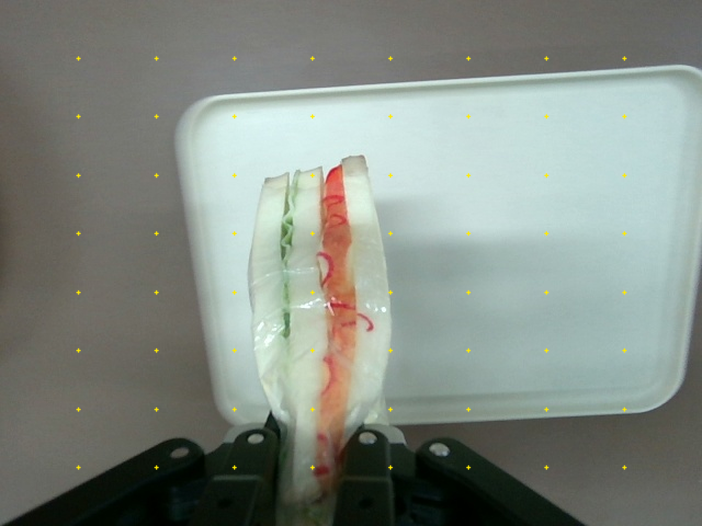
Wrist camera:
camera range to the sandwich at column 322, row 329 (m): 0.139
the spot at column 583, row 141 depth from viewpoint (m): 0.308
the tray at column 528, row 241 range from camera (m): 0.326
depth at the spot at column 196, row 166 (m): 0.317
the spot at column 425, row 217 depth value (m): 0.324
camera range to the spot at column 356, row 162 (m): 0.183
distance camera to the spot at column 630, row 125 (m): 0.305
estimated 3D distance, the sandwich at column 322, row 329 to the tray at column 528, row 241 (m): 0.239
